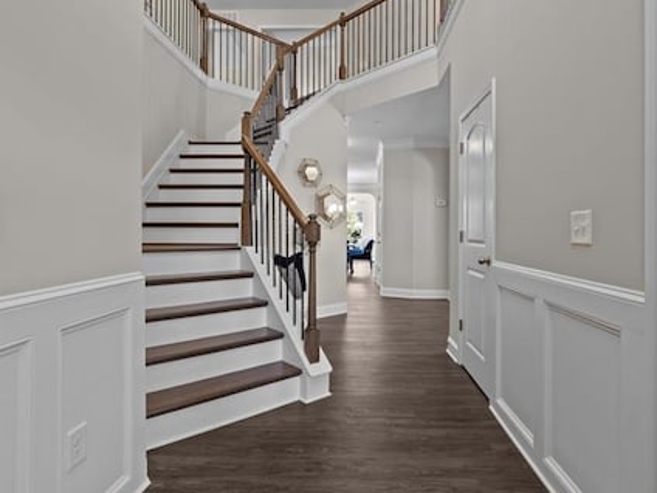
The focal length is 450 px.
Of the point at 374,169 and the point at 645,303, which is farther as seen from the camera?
the point at 374,169

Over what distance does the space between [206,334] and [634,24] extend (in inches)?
105

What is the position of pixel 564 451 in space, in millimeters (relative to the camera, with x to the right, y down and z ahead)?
(959, 830, 1766)

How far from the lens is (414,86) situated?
521 cm

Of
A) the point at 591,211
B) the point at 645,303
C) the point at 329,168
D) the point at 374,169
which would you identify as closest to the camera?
the point at 645,303

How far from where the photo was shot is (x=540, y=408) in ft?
6.48

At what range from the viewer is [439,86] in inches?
194

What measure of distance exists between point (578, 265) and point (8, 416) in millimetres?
1866

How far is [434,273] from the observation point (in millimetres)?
7614

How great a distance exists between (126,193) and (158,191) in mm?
3081

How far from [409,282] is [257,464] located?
580cm

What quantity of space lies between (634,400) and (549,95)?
129 centimetres

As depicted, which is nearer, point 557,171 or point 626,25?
point 626,25

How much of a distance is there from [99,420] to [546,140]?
2.14 meters

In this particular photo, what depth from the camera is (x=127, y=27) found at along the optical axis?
1857 mm

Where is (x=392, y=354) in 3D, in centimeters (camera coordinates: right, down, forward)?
(59, 98, 407)

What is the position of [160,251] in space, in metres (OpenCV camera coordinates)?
(-1.21, 0.04, 3.37)

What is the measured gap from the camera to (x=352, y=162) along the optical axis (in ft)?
33.8

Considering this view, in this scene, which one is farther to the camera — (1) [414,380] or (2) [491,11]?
(1) [414,380]

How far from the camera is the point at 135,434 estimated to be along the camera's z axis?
1.94 meters

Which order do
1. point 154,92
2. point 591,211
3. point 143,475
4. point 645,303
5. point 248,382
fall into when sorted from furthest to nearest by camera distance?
point 154,92
point 248,382
point 143,475
point 591,211
point 645,303

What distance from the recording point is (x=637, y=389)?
51.2 inches

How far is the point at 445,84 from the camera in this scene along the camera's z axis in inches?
189
